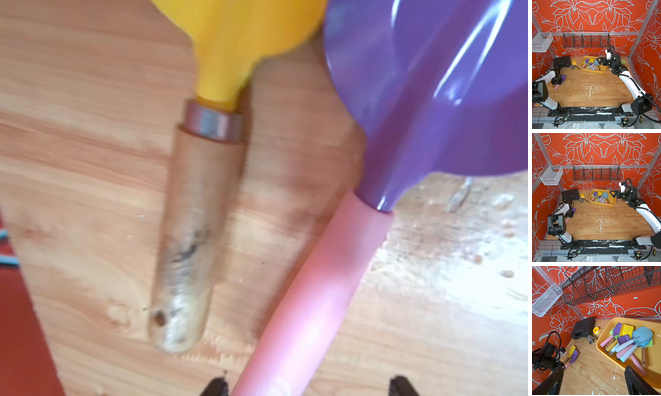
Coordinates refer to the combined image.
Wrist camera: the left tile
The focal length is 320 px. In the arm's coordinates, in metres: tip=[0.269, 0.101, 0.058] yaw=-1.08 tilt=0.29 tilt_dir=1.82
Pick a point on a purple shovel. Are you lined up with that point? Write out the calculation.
Purple shovel: pixel (511, 58)
Going straight down, the gripper lands at: (320, 345)
Offset right in the picture: about 0.045 m
Offset up in the picture: about 0.085 m
Picture right, in the arm's axes = (cos(yaw), sin(yaw)) = (cos(-1.08), sin(-1.08)) = (0.471, -0.882)
Picture up, in the arm's axes = (-sin(yaw), cos(yaw)) = (0.882, 0.471)
Move = offset right * picture right + offset up * picture up = 0.045 * (0.471, -0.882) + 0.085 * (0.882, 0.471) = (0.096, 0.000) m
Goal = tip + move = (0.269, 0.101) + (0.096, 0.000) = (0.365, 0.101) m
Length of the move = sqrt(0.096^2 + 0.000^2) = 0.096 m
Lined up (within 0.02 m)? 0.096 >= 0.02, so no
